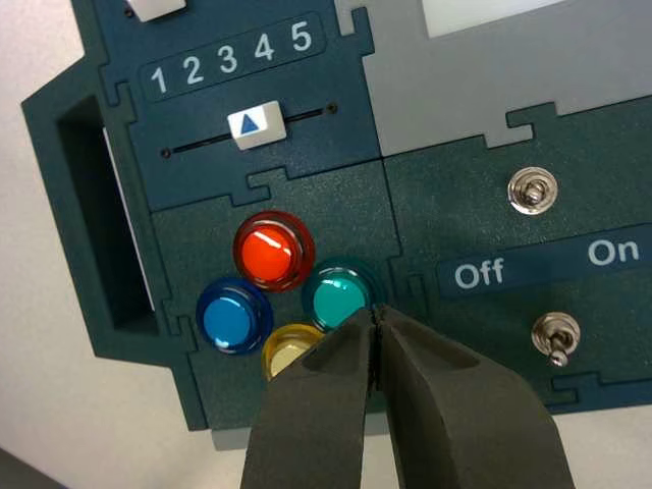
Estimate the distance from the camera to the red button. A rough figure will do. about 166 millimeters
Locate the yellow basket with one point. I don't see any yellow basket in this image.
quick q: the green button under 300 millimeters from the cam? (Y/N) Y
Find the distance between the surface at (165,302) and the camera. A rough figure will do. about 189 millimeters
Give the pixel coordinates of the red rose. I'd need a view that shows the red rose, and this one doesn't.
How far from the camera would you say the white slider at (256,125) is? A rough figure will do. about 153 millimeters
